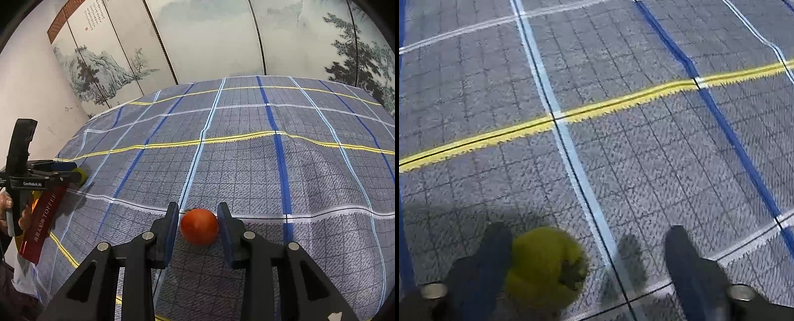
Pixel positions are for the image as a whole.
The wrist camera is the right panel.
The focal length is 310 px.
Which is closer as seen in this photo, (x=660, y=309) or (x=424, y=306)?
(x=424, y=306)

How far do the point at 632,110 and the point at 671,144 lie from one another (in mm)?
32

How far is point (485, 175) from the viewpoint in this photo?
0.162 metres

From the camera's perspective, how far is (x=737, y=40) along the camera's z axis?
0.240 metres

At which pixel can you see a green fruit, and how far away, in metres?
(547, 274), 0.112 metres

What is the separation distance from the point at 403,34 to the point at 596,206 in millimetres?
211

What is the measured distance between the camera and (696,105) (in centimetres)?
19.8

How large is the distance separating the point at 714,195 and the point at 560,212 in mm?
87

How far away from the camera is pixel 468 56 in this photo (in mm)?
201

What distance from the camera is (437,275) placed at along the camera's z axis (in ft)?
0.441

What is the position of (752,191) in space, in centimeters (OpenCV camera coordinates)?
(9.4, 2.0, 17.2)

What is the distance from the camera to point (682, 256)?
0.090 metres

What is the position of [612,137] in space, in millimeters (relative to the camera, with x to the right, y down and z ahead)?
(9, -13, 181)

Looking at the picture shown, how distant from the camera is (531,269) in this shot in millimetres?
112

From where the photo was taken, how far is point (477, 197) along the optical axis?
0.512 ft

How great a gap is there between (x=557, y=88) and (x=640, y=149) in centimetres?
6.6

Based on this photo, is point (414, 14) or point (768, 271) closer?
point (768, 271)
